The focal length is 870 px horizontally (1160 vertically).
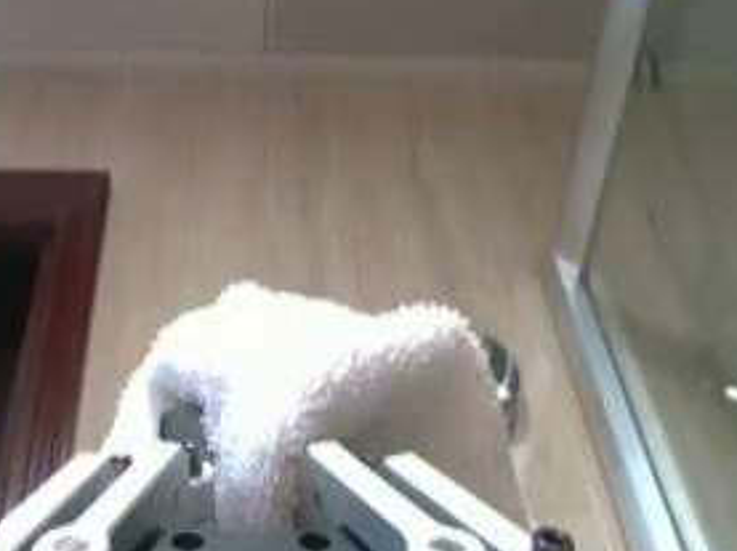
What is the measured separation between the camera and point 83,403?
0.917 metres

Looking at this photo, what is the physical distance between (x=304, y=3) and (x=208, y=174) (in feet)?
0.871

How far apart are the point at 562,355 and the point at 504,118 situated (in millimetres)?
370

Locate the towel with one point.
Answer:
(286, 379)

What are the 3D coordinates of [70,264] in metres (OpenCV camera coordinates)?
(-0.363, -0.007, 1.019)

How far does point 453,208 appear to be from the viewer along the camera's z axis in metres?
1.196

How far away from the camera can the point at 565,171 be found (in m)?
1.272

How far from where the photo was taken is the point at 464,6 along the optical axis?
52.39 inches

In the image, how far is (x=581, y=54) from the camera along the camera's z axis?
1384 millimetres

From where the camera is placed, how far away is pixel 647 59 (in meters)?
0.946

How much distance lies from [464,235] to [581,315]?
0.598 ft

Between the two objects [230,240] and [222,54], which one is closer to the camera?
[230,240]

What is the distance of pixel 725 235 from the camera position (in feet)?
2.823

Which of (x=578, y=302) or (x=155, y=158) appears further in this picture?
(x=155, y=158)

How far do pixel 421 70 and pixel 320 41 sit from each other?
16.2 cm

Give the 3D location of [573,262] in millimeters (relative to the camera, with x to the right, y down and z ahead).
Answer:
(229, -15, 1076)

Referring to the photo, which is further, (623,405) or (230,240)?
(230,240)

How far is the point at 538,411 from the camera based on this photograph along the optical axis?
999mm
